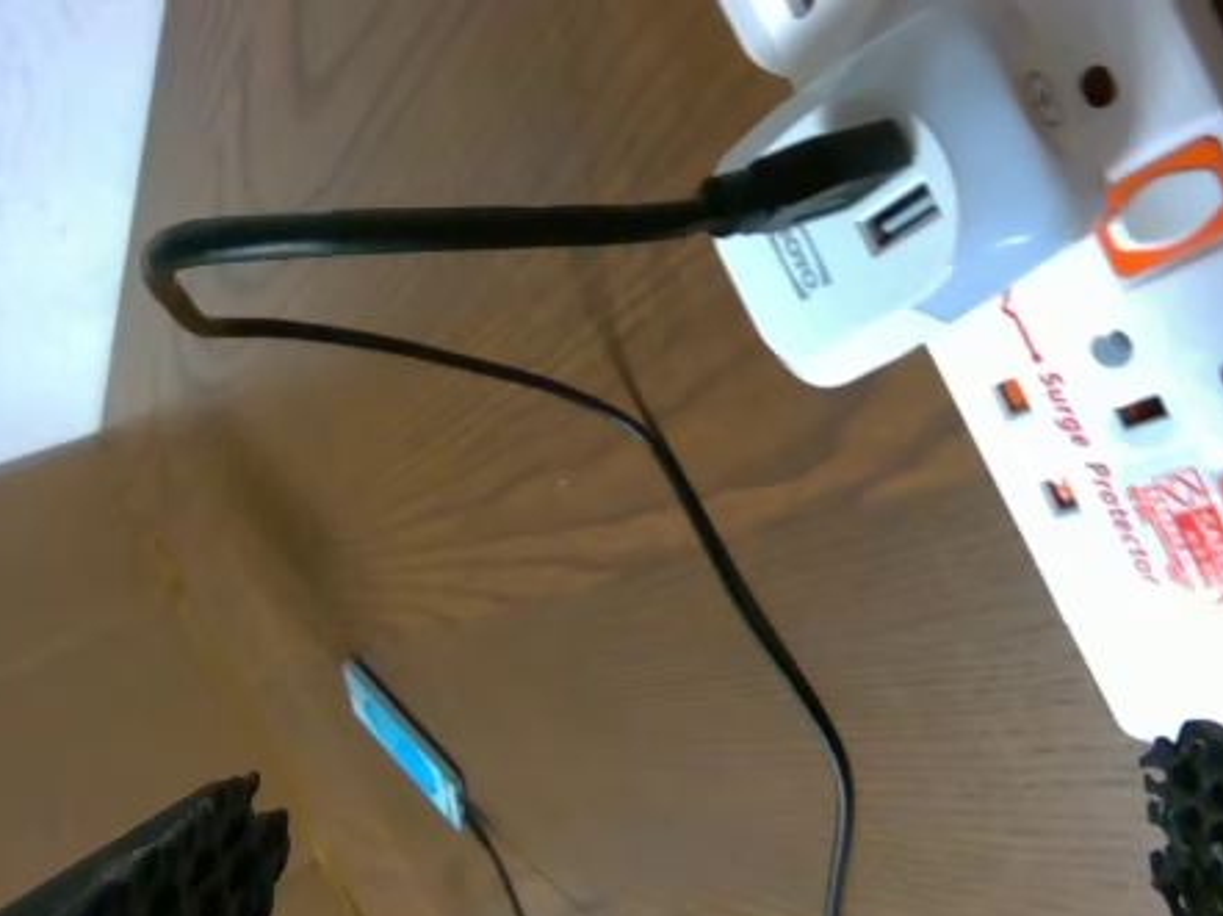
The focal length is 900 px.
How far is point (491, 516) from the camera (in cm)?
41.8
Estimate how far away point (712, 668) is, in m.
0.34
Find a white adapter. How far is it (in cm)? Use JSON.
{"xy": [856, 280], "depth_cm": 15.3}
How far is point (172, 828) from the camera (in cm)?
8.2
